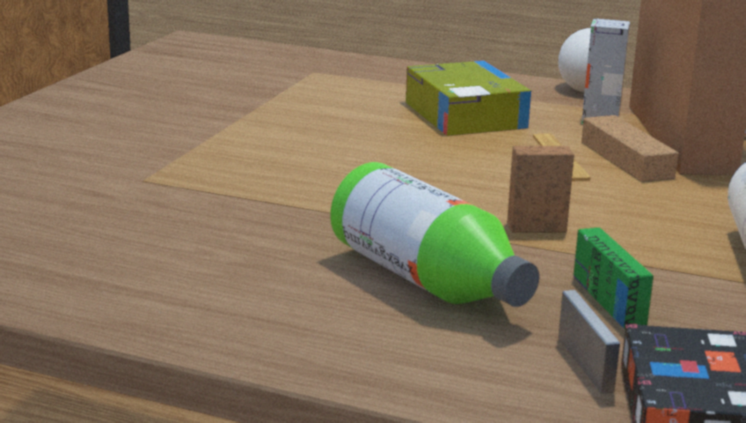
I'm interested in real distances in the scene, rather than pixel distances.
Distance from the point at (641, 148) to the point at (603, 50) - 5.5 inches
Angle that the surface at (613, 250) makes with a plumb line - 90 degrees
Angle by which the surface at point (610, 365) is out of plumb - 0 degrees
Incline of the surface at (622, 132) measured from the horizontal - 0 degrees
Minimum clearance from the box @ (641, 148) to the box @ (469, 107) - 2.3 inches
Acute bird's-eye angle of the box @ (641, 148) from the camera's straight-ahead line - 20 degrees
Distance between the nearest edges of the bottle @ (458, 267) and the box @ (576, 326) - 0.9 inches
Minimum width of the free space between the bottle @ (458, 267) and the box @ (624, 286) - 2.1 inches
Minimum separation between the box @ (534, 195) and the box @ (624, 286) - 2.9 inches
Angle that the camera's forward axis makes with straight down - 68 degrees
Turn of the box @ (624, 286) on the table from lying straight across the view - 75 degrees
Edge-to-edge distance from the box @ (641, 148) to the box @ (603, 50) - 1.3 inches
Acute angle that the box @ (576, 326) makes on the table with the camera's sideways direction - 77 degrees
